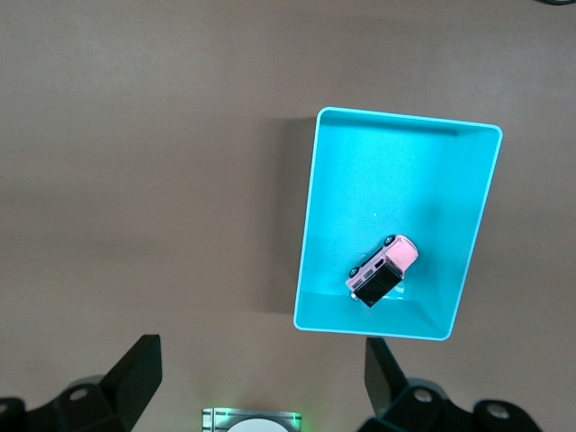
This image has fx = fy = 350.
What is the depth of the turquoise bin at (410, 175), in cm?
51.0
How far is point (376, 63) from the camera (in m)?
0.509
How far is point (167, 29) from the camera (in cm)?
49.5
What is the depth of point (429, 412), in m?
0.098
